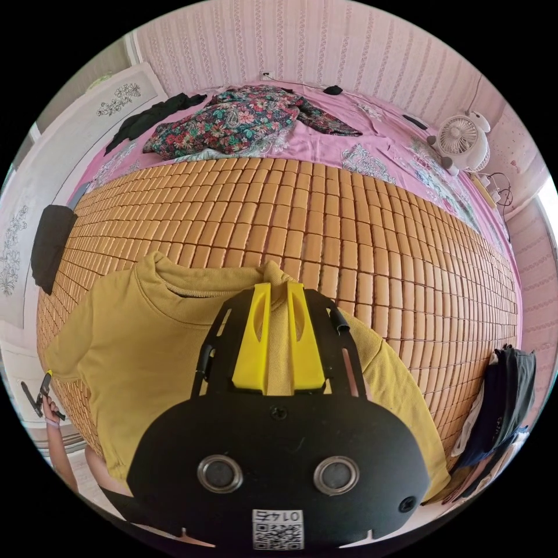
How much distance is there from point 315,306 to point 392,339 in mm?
133

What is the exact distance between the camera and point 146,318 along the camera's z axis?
0.156 metres

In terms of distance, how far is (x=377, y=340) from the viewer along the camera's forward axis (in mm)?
141

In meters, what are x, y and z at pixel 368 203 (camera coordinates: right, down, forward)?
(0.131, -0.119, 0.201)

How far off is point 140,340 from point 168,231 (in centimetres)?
15.2

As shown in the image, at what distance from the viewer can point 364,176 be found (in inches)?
8.56

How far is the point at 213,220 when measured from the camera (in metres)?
0.194

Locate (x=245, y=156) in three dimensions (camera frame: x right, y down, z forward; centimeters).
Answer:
(-6.0, -22.3, 23.1)

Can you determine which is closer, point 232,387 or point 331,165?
point 232,387

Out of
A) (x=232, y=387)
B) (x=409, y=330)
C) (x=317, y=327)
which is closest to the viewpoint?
(x=232, y=387)

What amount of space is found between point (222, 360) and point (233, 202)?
0.663ft

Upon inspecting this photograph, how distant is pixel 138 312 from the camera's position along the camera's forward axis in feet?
0.515

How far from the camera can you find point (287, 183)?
0.208m

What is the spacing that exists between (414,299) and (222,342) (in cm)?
21.9

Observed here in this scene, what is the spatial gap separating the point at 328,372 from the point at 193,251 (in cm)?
19.2

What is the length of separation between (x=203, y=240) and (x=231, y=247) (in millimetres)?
40

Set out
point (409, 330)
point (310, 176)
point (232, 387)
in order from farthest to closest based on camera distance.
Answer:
point (310, 176) → point (409, 330) → point (232, 387)

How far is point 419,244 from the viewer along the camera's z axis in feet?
0.612

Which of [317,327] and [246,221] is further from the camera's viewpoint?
[246,221]

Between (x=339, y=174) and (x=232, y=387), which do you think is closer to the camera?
(x=232, y=387)

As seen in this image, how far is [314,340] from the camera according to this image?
0.073 m

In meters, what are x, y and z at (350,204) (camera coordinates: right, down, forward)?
(0.098, -0.110, 0.198)

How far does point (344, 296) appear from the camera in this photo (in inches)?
6.52
